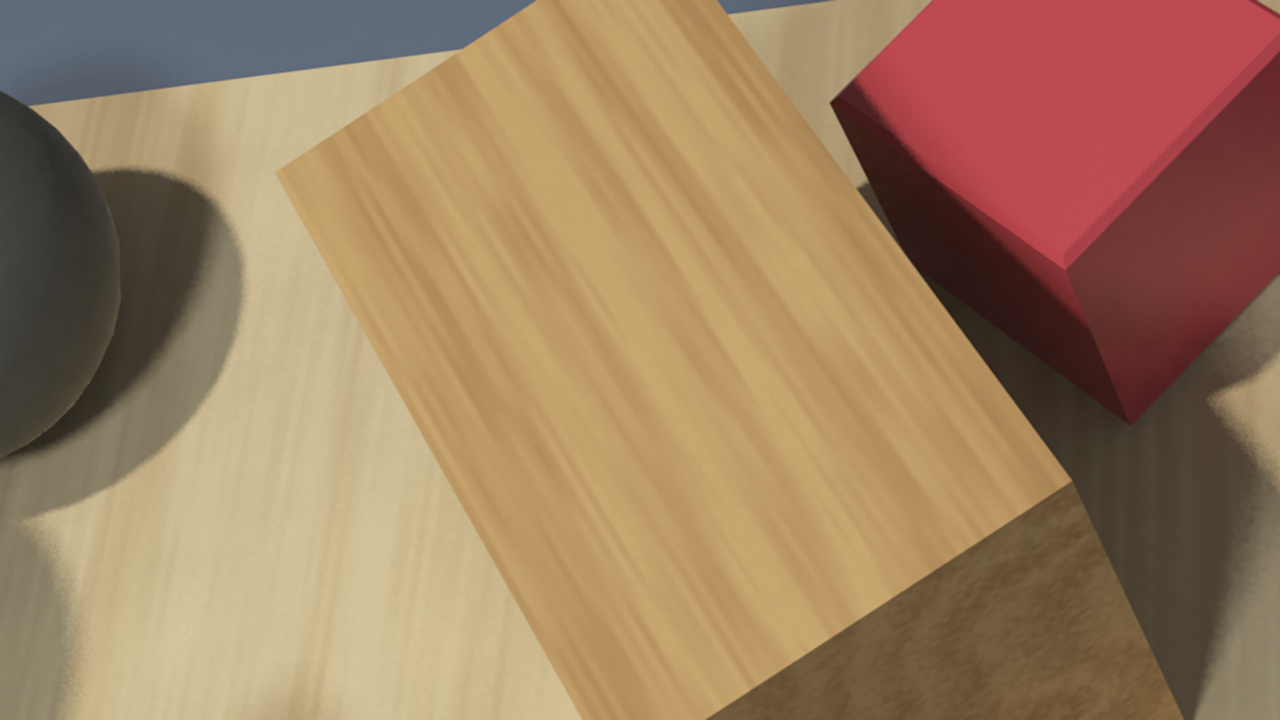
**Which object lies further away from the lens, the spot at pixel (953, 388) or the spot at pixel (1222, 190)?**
the spot at pixel (1222, 190)

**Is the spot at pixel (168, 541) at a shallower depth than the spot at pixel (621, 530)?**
no

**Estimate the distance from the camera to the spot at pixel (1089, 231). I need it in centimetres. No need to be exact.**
approx. 37 centimeters

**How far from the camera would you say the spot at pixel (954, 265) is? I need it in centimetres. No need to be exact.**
approx. 41 centimeters

